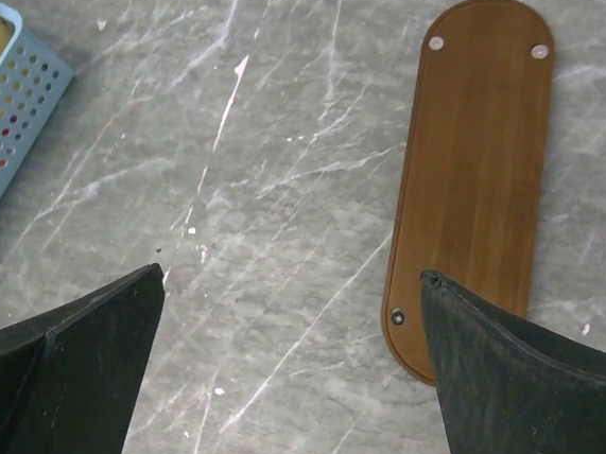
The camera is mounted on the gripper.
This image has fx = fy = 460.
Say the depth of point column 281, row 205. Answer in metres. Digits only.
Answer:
0.408
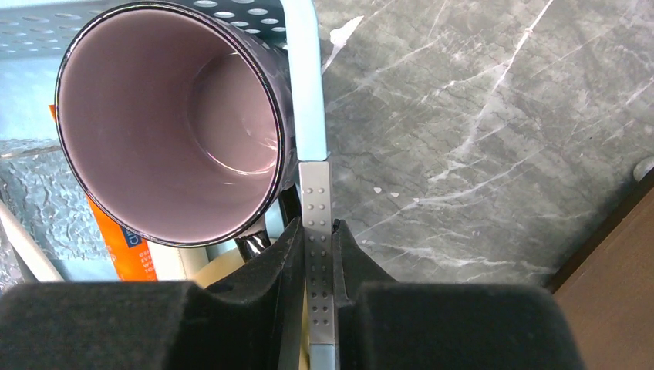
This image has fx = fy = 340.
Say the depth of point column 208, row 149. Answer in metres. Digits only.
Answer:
0.196
